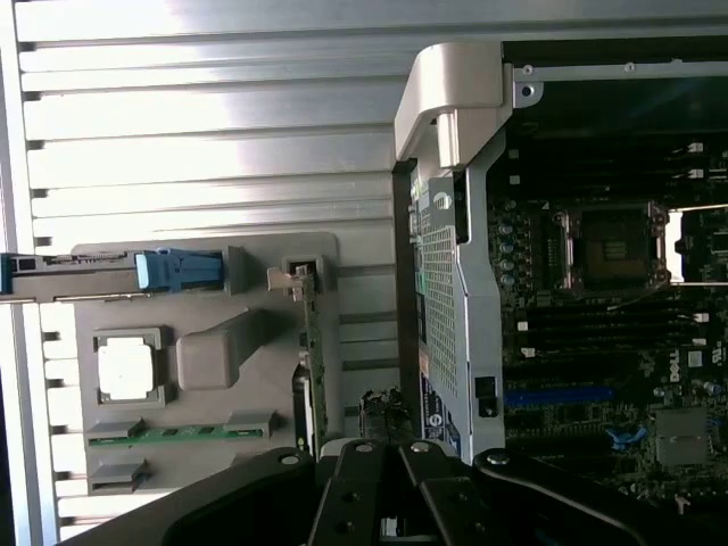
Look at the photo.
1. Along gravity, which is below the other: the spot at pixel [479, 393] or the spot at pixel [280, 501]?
It's the spot at pixel [479, 393].
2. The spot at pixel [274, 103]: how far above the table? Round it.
It's 0 centimeters up.
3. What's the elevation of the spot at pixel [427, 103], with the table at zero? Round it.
It's 15 centimeters up.
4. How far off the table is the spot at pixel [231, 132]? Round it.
It's 0 centimeters up.
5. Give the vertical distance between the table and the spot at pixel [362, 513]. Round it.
Its height is 29 centimeters.
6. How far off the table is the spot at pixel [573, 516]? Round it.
Its height is 29 centimeters.
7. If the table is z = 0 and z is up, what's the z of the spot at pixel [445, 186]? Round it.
Its height is 14 centimeters.
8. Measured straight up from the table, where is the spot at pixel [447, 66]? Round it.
Its height is 16 centimeters.
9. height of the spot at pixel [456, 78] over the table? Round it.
Its height is 16 centimeters.
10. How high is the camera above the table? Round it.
It's 37 centimeters up.
